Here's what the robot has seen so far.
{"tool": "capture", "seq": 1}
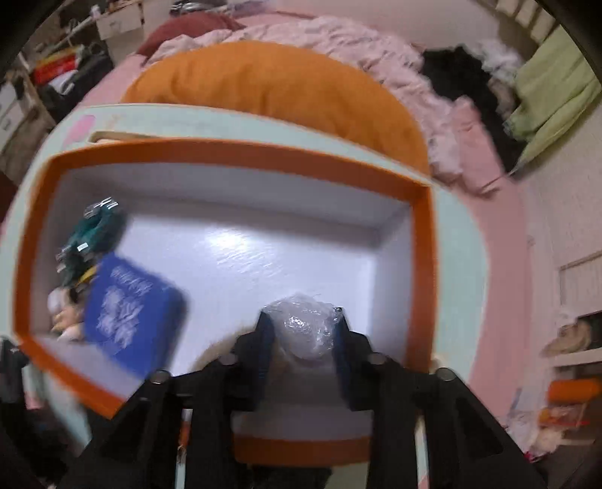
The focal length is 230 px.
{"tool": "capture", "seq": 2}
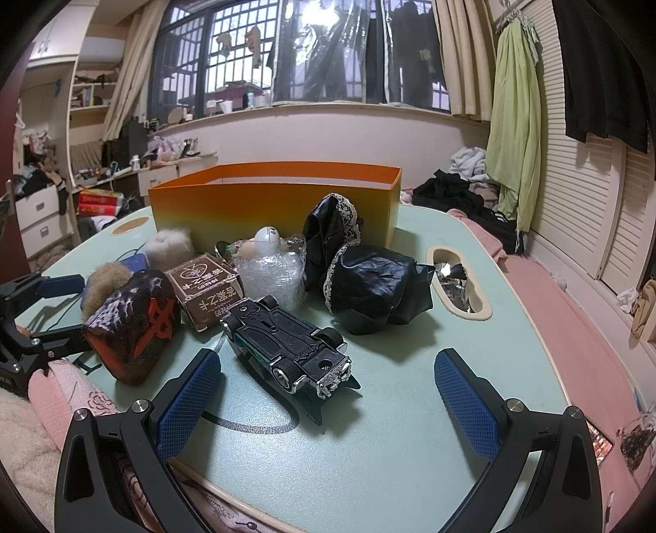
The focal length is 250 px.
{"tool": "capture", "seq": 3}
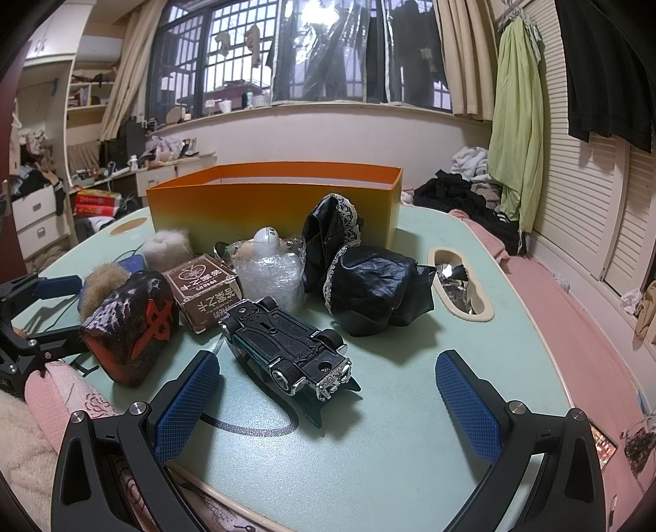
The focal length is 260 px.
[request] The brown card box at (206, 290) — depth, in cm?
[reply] 13.7 cm.
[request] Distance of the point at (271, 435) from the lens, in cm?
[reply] 8.4 cm.
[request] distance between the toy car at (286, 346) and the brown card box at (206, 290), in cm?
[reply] 6.9 cm.
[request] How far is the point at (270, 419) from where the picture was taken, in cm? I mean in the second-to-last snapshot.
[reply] 9.4 cm.
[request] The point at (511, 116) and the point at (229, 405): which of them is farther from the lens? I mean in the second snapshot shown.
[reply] The point at (511, 116).
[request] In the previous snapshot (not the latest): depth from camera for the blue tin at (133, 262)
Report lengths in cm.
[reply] 16.9 cm.
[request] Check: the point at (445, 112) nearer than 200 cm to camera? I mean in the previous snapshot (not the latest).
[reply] Yes.
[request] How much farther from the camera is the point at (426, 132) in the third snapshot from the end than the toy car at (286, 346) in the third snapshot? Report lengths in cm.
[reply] 29.7 cm.
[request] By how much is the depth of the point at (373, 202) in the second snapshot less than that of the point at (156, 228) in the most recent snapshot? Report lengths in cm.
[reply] 6.1 cm.
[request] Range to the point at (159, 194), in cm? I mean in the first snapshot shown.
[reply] 14.2 cm.
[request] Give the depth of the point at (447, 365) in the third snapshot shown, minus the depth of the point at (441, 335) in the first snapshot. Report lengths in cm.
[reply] -5.3 cm.
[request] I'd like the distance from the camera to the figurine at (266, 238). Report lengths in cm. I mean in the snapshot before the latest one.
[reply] 15.7 cm.
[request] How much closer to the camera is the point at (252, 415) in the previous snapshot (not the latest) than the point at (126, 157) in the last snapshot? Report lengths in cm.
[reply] 128.3 cm.
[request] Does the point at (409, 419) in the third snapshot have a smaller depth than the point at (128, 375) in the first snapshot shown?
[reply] Yes.
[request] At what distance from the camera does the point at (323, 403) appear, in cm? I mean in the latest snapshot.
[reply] 9.5 cm.
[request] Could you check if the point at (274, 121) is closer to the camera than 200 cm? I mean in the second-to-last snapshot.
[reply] Yes.
